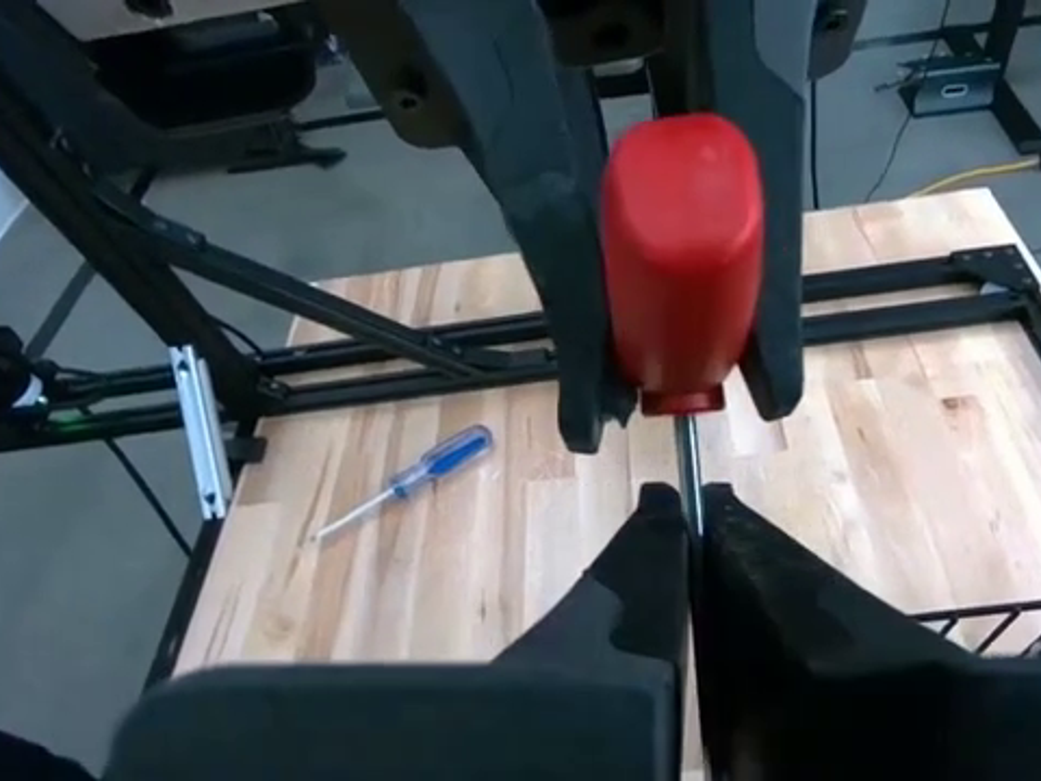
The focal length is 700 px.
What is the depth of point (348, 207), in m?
2.236
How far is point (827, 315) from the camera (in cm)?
65.0
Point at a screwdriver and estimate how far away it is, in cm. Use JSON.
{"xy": [452, 454], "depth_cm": 60.3}
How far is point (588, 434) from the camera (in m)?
0.084
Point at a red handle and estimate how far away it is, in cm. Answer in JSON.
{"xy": [684, 191], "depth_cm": 5.4}
